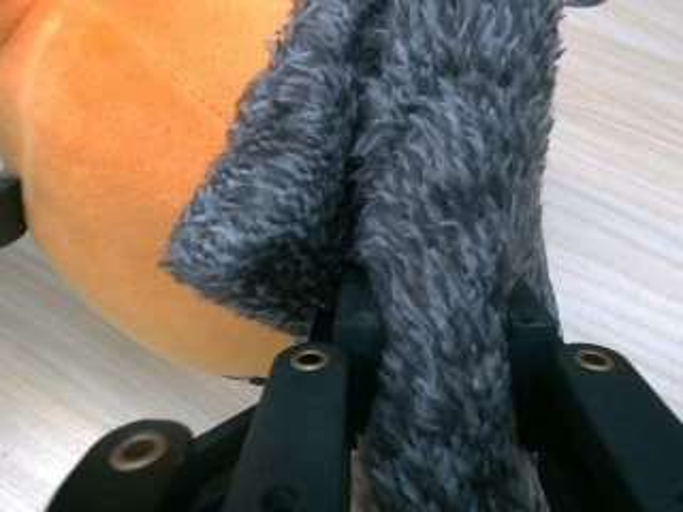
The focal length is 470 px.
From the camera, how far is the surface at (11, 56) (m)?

about 0.11 metres

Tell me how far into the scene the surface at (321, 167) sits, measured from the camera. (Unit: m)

about 0.08 metres

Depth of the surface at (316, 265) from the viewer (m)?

about 0.09 metres

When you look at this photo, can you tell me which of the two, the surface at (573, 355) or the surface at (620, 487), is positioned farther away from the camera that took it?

the surface at (573, 355)

